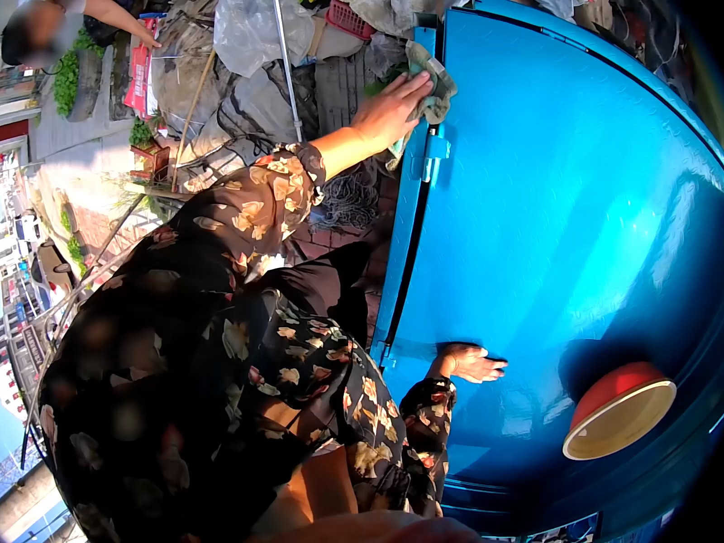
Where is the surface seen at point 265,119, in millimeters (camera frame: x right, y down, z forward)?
(-346, -572, 885)

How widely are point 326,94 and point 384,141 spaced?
2.251 ft

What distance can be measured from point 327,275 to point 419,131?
426mm

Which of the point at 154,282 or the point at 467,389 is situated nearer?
the point at 154,282

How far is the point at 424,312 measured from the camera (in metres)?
0.59

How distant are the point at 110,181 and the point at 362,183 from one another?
1773 mm

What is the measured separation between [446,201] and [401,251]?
0.457ft

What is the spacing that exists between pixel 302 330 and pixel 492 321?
413 mm

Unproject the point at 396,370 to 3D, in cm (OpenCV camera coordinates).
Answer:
(9.7, 26.5, 71.7)

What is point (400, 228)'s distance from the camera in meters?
0.52

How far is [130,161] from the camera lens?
1.28 metres

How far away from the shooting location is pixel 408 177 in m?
0.47

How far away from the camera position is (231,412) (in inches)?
4.87

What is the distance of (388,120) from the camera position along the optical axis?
1.168ft

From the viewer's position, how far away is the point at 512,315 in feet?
1.66

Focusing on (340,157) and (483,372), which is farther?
(483,372)

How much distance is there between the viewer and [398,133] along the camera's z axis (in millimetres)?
383

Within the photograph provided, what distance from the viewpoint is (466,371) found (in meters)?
0.60

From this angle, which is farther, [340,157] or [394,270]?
[394,270]

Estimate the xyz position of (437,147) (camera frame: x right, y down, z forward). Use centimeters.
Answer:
(12.6, -19.6, 40.8)

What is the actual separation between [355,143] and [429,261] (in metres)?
0.26

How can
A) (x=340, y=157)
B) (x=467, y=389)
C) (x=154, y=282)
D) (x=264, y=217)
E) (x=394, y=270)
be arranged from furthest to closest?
(x=467, y=389) > (x=394, y=270) > (x=340, y=157) > (x=264, y=217) > (x=154, y=282)

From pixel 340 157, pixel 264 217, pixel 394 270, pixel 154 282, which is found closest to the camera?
pixel 154 282
